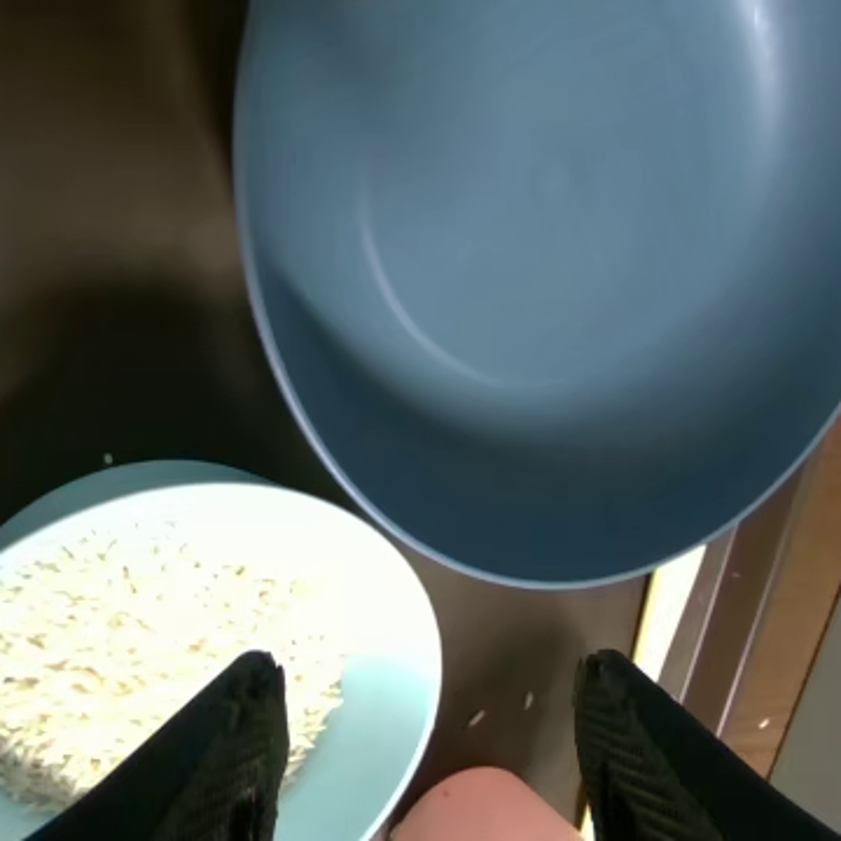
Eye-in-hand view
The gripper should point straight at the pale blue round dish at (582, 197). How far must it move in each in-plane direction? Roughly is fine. To point right at the pale blue round dish at (582, 197), I need to shift 5 centimeters right and 3 centimeters up.
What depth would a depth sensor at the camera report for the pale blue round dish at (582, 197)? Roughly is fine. The camera sees the pale blue round dish at (582, 197) at a depth of 22 centimeters.
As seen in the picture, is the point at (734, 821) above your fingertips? No.
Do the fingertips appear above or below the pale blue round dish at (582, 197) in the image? The fingertips appear below the pale blue round dish at (582, 197) in the image.
